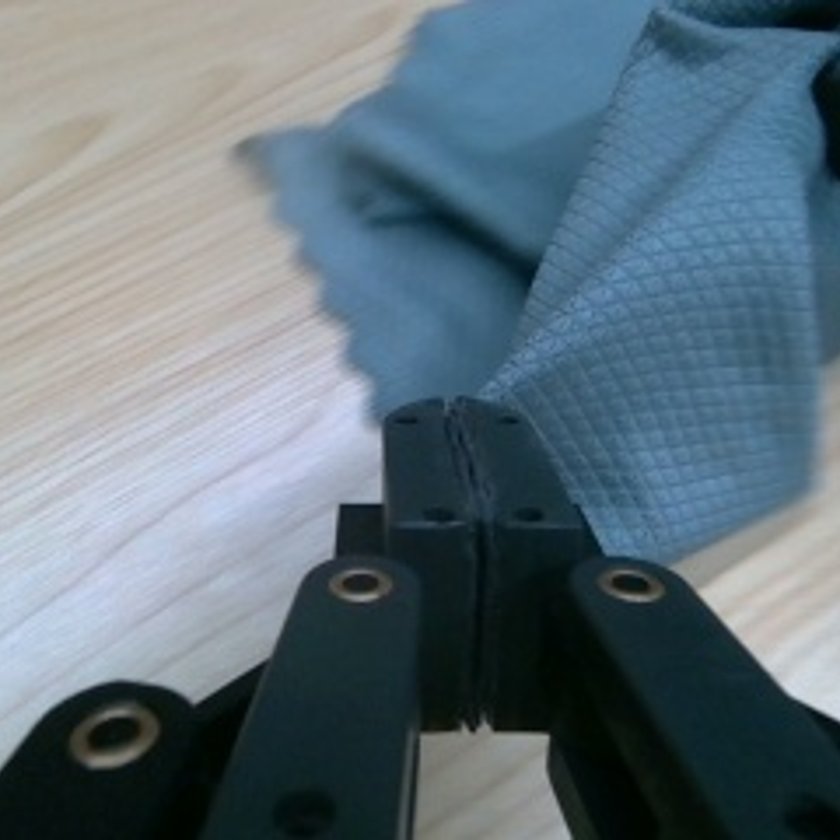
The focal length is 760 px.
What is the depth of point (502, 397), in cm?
10.3
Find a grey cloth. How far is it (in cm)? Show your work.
Location: (593, 250)
Edge pixels: (372, 376), (821, 155)
Apparent size = √((821 − 372)² + (376 − 155)²) = 500 px
Actual size ≈ 8.3 cm
Distance = focal length × actual size / apparent size = 760 × 8.3 / 500 = 12.6 cm
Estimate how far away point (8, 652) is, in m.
0.12
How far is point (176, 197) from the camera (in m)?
0.17
